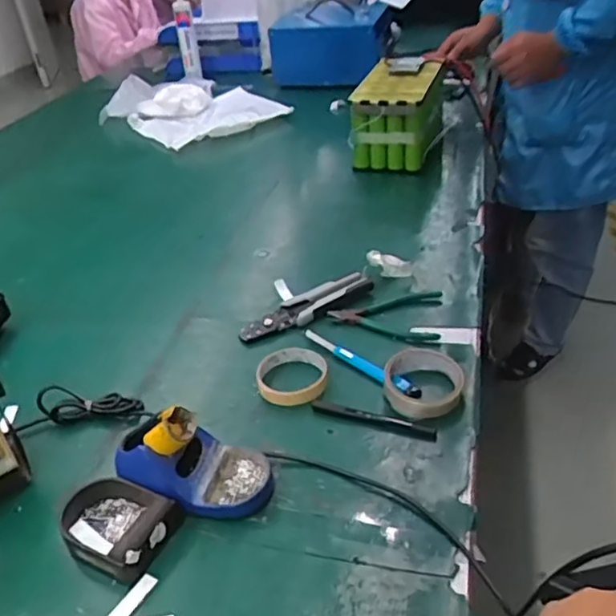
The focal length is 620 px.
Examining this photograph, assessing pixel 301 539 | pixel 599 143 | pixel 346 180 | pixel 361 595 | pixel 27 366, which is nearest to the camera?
pixel 361 595

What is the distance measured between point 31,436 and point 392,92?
0.84 metres

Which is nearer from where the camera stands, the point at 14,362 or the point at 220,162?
the point at 14,362

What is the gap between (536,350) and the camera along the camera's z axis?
1.69 m

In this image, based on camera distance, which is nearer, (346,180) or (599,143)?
(346,180)

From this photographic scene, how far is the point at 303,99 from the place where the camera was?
1533 mm

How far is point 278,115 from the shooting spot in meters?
1.40

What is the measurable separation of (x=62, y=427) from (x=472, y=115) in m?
1.19

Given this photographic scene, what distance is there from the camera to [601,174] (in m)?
1.34

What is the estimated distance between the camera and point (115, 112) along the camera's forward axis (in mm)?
1455

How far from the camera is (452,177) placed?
1.16 metres

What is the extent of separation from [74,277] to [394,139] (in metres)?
0.61

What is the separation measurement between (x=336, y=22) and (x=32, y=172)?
826 millimetres

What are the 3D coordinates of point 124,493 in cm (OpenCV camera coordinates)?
(-17.7, 17.9, 59.7)

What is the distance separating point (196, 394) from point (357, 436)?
0.20 metres

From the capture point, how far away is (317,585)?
516 mm

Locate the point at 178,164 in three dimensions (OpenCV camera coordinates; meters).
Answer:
(-0.262, -0.289, 1.250)

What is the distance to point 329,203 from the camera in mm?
1070

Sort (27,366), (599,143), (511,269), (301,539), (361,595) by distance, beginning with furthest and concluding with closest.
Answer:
(511,269)
(599,143)
(27,366)
(301,539)
(361,595)

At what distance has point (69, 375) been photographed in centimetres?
78.3

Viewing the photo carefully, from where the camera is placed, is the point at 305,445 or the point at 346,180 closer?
the point at 305,445

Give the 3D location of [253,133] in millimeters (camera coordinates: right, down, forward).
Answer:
(-119, -384, 1362)

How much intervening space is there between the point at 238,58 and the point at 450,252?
105.7cm
